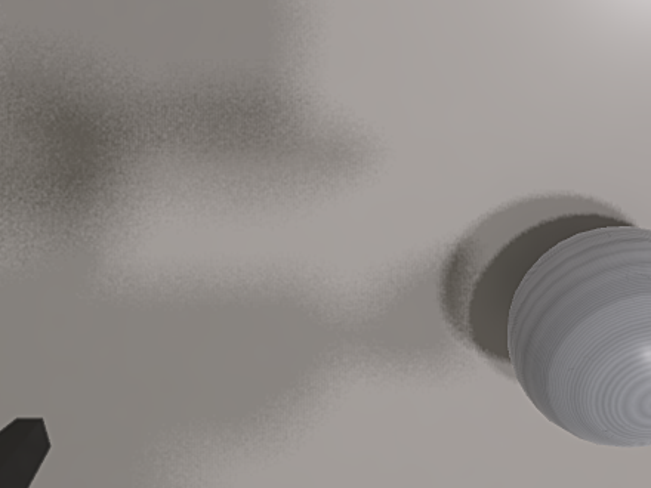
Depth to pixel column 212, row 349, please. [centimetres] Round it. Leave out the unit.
22
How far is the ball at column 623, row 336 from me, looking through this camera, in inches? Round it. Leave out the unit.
6
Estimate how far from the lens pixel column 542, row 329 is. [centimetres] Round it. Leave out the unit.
16
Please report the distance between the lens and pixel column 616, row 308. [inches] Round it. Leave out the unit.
6
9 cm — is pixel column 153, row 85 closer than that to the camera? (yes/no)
no
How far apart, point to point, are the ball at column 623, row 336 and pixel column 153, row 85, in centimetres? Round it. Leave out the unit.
13
